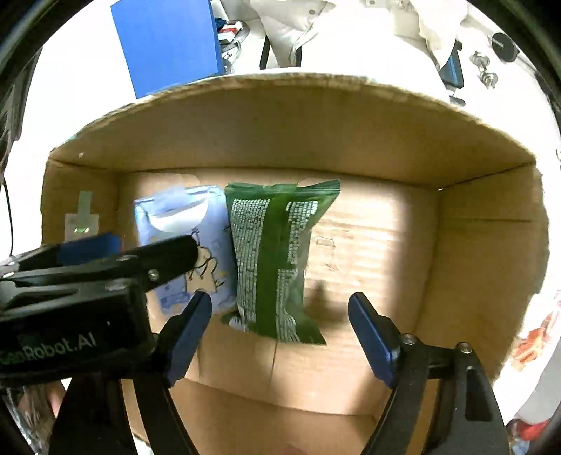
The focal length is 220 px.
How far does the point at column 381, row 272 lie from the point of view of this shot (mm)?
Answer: 172 mm
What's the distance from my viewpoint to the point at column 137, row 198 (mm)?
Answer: 203 mm
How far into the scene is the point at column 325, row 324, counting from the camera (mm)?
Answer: 185 mm
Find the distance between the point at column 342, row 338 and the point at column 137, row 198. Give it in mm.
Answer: 263 mm
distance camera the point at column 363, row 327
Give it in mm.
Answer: 90 mm
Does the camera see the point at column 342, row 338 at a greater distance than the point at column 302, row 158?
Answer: Yes
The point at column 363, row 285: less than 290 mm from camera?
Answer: Yes
